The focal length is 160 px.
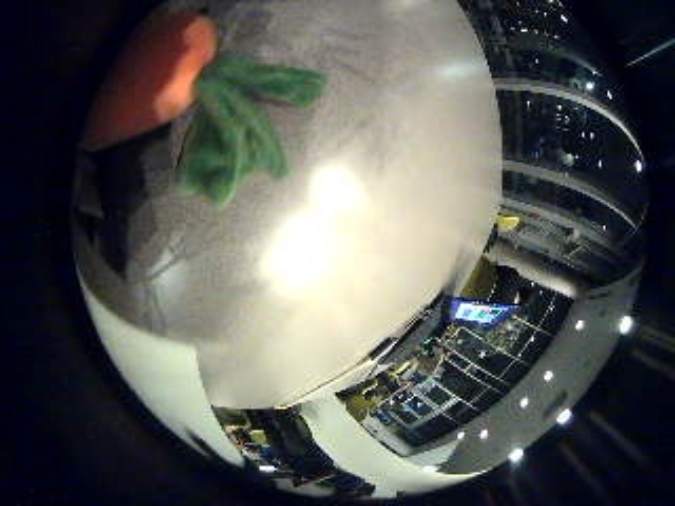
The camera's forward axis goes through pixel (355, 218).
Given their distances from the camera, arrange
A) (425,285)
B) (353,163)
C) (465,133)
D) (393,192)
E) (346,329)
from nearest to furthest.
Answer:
(353,163)
(393,192)
(346,329)
(465,133)
(425,285)

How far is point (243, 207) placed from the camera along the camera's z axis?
7.6 centimetres

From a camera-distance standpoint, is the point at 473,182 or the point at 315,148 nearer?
the point at 315,148

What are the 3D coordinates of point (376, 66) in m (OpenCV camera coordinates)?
(0.014, -0.111, 0.094)

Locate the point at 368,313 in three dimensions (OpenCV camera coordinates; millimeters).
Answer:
(13, 135, 186)

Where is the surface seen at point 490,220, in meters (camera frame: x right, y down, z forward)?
(0.605, 0.046, 0.592)

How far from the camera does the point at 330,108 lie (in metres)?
0.09

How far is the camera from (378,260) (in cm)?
16.1

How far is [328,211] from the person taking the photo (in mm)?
110

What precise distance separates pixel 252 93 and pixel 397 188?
131 mm

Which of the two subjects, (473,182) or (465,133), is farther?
(473,182)

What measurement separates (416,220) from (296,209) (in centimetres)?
14.0

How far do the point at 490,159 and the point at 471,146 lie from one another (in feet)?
0.66

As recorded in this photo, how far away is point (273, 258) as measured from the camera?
9.4 centimetres

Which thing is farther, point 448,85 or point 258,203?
point 448,85

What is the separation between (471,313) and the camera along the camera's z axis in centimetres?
36.9

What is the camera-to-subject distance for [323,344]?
154 millimetres

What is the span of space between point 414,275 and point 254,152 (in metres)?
0.25

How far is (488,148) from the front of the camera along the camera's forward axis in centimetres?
31.5

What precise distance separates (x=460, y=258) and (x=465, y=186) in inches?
10.12

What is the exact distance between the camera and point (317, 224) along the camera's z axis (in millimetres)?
108

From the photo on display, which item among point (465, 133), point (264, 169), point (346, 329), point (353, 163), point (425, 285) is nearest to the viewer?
point (264, 169)

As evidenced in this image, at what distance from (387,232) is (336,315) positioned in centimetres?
10.4
